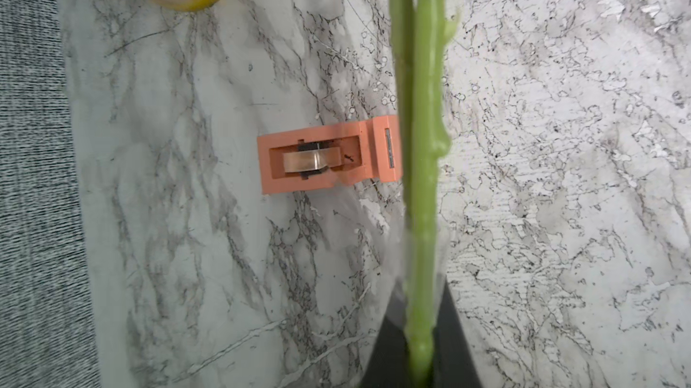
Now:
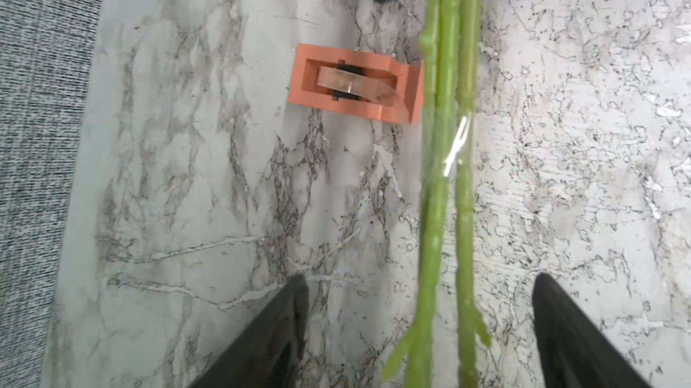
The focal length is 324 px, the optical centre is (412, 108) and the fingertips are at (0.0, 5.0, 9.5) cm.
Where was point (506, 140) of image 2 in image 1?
[477, 157]
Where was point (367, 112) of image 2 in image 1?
[339, 179]
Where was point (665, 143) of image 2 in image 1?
[620, 114]
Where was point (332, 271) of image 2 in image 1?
[356, 331]
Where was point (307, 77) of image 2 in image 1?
[274, 165]
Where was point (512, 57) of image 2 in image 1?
[460, 78]
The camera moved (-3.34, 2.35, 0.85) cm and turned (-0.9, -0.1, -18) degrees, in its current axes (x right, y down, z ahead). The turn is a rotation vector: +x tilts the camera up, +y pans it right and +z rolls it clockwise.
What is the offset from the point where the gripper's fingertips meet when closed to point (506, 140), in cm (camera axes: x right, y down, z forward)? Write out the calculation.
In image 1: (477, 157)
Lens distortion: small
With the camera's turn undone = (477, 157) rotated by (0.9, 0.1, 18) degrees = (460, 170)
Disparity in x = 460 − 506 = -46 px
Pixels from centre = 460 − 412 = 48 px
Depth = (focal length × move right − pixels from centre × move ahead) / disparity = (324 × (-3.34) − 48 × 0.85) / (-46) = (-1082.16 − 40.8) / (-46) = -1122.96 / (-46) = 24.4 cm
Right of the camera = (x − centre x) × depth / focal length = (506 − 412) × 24.4 / 324 = 7.1 cm
Down from the camera = (y − centre y) × depth / focal length = (140 − 108) × 24.4 / 324 = 2.4 cm
Offset = (right, down, depth) − fingertips = (7.1, 2.4, 24.4) − (0.0, 5.0, 9.5) = (7.1, -2.6, 14.9) cm
Between the fingers? no
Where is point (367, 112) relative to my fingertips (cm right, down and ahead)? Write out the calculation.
In image 1: (339, 179)
Lens distortion: small
With the camera's turn undone = (339, 179) rotated by (0.9, 0.1, 18) degrees = (322, 148)
Disparity in x = 322 − 367 = -45 px
Pixels from centre = 322 − 412 = -90 px
Depth = (focal length × move right − pixels from centre × move ahead) / disparity = (324 × (-3.34) − (-90) × 0.85) / (-45) = (-1082.16 − (-76.5)) / (-45) = -1005.66 / (-45) = 22.3 cm
Right of the camera = (x − centre x) × depth / focal length = (367 − 412) × 22.3 / 324 = -3.1 cm
Down from the camera = (y − centre y) × depth / focal length = (112 − 108) × 22.3 / 324 = 0.3 cm
Offset = (right, down, depth) − fingertips = (-3.1, 0.3, 22.3) − (0.0, 5.0, 9.5) = (-3.1, -4.7, 12.8) cm
Between the fingers? no
